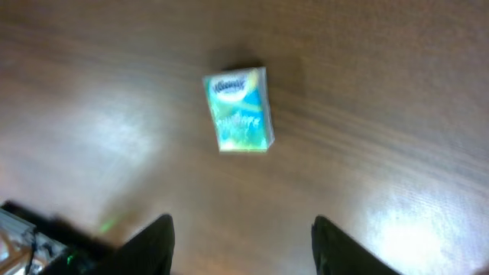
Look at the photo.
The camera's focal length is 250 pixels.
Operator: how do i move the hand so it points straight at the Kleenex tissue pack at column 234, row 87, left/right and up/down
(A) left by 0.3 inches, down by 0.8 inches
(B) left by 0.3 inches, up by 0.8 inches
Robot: B
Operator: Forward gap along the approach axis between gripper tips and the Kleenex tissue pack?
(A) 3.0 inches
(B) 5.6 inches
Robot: B
